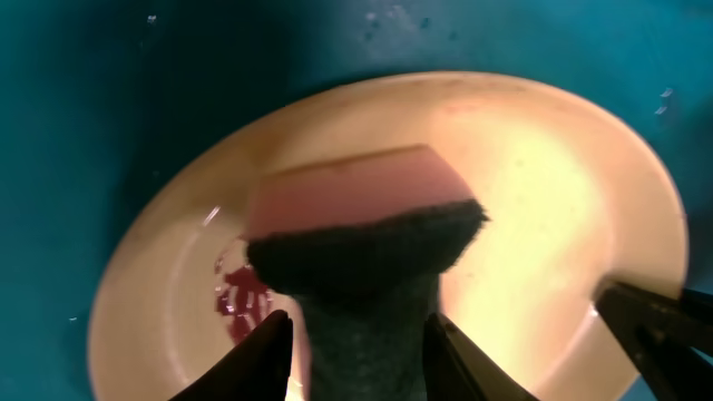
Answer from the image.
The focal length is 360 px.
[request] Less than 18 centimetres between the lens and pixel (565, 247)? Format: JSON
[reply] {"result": true}
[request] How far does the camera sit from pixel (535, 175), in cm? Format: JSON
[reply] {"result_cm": 11.3}
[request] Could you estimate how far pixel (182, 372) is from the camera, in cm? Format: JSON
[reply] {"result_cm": 12.8}
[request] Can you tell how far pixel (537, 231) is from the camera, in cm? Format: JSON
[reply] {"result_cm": 12.3}
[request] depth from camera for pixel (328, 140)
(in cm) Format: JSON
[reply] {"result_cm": 10.1}
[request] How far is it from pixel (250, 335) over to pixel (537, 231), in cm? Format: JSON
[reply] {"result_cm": 9.8}
